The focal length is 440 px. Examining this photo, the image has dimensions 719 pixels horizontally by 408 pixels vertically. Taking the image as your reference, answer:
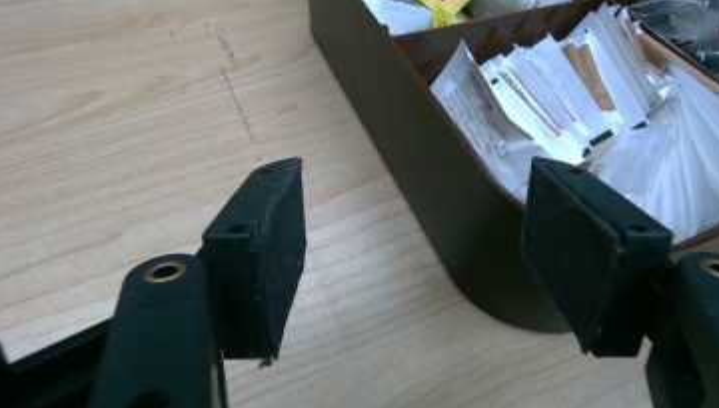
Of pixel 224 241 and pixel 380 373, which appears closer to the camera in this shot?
pixel 224 241

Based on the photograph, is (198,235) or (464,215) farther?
(198,235)

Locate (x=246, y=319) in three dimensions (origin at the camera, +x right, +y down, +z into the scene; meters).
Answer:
(-0.020, 0.020, 0.078)

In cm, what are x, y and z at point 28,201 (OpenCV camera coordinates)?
(-14.1, -0.1, 19.3)

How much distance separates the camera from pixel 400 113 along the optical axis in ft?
0.557

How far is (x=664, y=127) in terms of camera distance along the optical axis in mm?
147

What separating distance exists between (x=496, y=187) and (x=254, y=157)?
0.416ft

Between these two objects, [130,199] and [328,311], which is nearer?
[328,311]

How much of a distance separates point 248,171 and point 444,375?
0.123 m

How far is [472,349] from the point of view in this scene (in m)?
0.155

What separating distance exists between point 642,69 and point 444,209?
10.3 cm

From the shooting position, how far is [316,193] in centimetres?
19.6

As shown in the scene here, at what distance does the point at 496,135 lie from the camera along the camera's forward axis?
0.527 feet

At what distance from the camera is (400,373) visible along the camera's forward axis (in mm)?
150

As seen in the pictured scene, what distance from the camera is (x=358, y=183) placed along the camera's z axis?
200mm

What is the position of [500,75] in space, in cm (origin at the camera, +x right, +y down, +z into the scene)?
(6.2, -5.7, 18.7)

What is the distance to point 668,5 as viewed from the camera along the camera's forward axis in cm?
19.5

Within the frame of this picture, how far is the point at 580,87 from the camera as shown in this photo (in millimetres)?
175

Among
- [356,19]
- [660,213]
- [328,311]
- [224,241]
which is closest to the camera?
[224,241]

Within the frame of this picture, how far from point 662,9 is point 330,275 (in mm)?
197

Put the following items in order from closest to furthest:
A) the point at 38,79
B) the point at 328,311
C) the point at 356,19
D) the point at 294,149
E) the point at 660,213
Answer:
the point at 660,213 < the point at 328,311 < the point at 356,19 < the point at 294,149 < the point at 38,79

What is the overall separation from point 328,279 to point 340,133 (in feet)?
0.264

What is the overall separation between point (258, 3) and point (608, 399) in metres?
0.292
